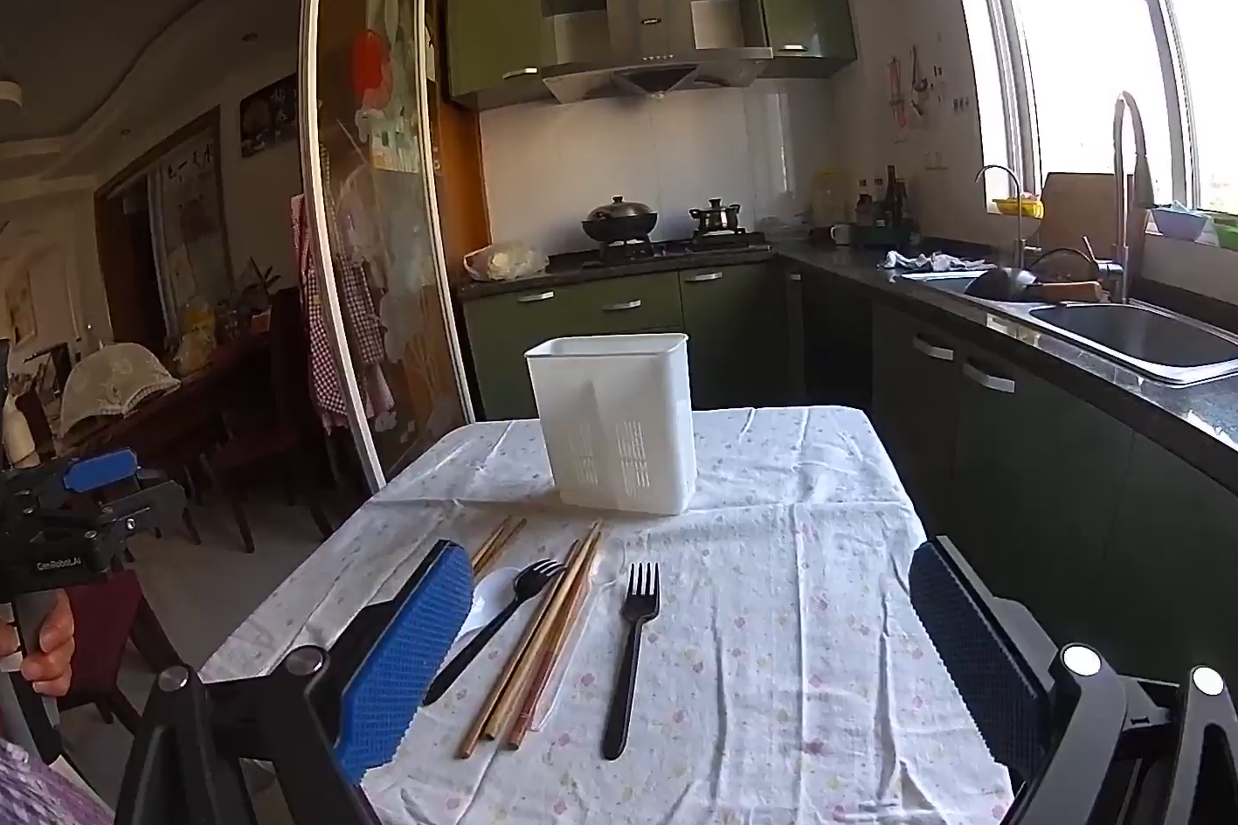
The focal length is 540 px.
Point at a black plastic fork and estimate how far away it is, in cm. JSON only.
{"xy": [643, 589], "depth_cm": 39.3}
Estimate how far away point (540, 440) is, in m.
0.693
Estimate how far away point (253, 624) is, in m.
0.342
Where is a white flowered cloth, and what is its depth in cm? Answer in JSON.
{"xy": [803, 767], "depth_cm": 23.4}
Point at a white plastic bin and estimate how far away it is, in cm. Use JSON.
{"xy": [613, 396], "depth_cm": 46.2}
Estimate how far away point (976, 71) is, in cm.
128.4
